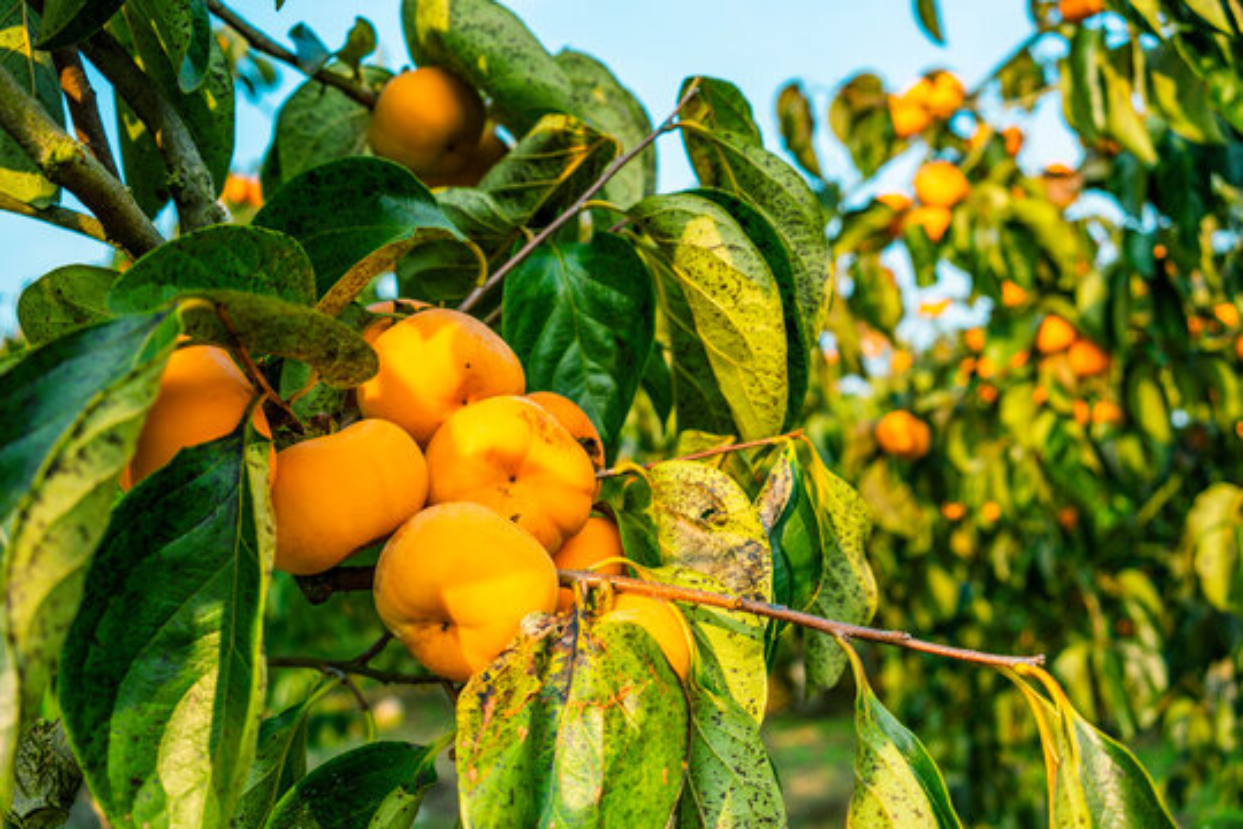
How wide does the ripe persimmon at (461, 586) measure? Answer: 65 mm
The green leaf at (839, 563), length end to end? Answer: 113 mm
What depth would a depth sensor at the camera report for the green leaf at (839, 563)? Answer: 728 mm
